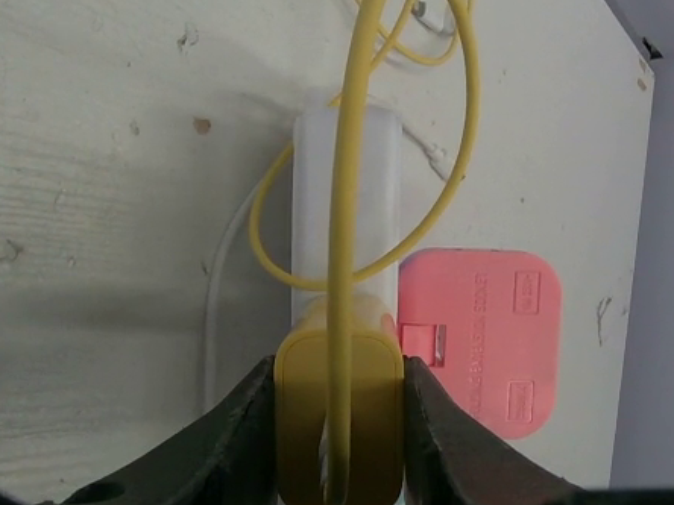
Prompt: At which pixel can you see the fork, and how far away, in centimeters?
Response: I can't answer that: there isn't a fork in the photo.

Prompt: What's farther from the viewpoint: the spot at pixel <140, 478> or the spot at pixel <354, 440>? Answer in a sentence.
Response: The spot at pixel <354, 440> is the farther one.

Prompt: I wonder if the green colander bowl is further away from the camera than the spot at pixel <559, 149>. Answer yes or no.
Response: This image doesn't seem to have a green colander bowl in it.

